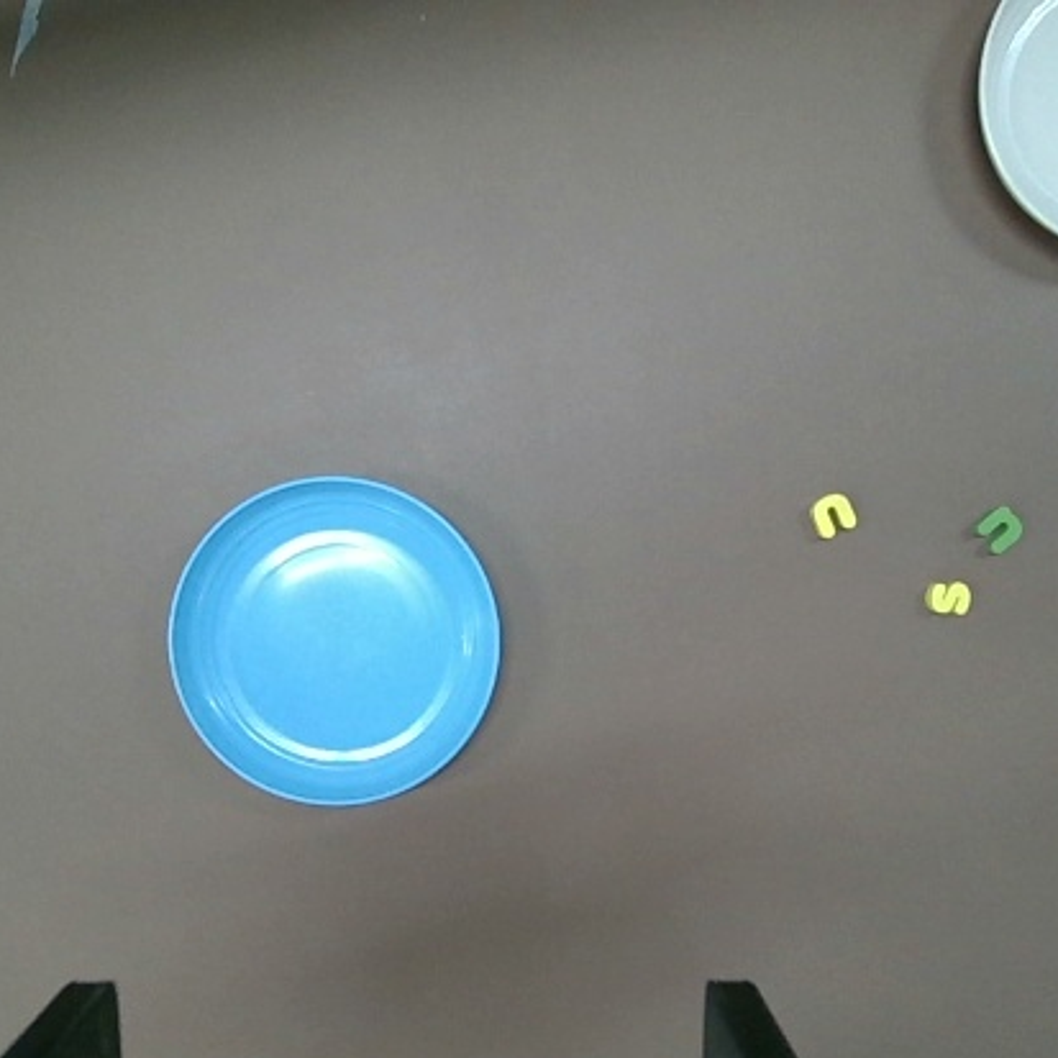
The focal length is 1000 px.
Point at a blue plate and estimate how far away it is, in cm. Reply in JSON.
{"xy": [334, 641], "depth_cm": 61.0}
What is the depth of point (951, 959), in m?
0.636
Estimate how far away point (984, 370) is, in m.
0.608
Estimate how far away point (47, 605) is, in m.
0.614
